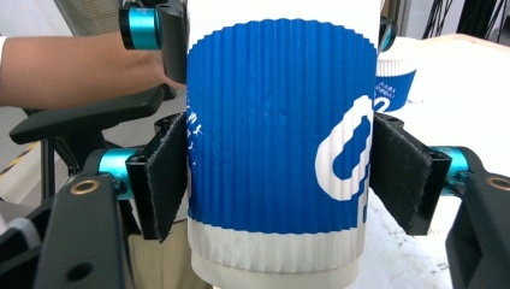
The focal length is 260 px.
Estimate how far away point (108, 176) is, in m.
0.074
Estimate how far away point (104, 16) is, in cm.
181.6
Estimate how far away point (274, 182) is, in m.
0.075
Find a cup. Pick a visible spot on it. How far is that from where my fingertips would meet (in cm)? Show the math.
Where the fingertips would meet: at (275, 159), depth ≈ 11.2 cm
Cup: at (271, 121), depth ≈ 7.4 cm
Forward = object depth - fingertip depth = 7.4 - 11.2 = -3.8 cm
Right of the fingertips ≈ -0.4 cm
Down from the fingertips ≈ -1.3 cm
Total distance = √(forward² + right² + down²) = √((-3.8)² + (-0.4)² + (-1.3)²) = 4.0 cm
